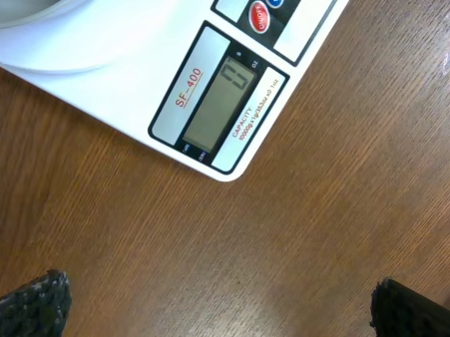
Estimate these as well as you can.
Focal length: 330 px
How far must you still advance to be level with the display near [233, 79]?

Roughly 114 mm.

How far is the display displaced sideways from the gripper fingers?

4 mm to the right.

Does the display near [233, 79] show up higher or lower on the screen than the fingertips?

Higher.

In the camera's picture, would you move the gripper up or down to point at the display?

Up.

